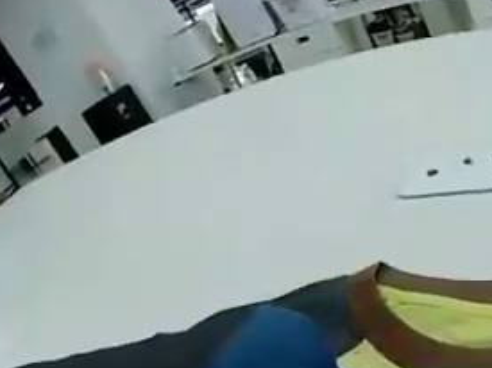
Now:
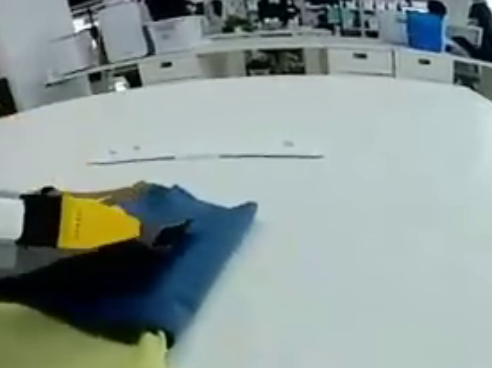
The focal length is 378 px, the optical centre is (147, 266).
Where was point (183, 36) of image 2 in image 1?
[310, 6]
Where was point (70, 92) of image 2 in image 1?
[205, 88]
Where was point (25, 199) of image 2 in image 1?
out of view
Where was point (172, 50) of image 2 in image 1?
[304, 23]
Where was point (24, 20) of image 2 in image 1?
[130, 23]
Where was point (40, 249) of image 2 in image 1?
out of view
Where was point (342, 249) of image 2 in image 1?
out of view
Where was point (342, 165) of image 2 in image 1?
out of view
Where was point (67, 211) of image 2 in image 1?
out of view
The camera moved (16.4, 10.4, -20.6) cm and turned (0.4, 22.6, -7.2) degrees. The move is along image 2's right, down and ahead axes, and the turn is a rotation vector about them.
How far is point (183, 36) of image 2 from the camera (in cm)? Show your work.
In image 1: (310, 6)
Lens distortion: too large to triangulate
Depth ≈ 198.1 cm
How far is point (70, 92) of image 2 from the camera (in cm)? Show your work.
In image 1: (205, 88)
Lens distortion: too large to triangulate
Depth ≈ 280.6 cm
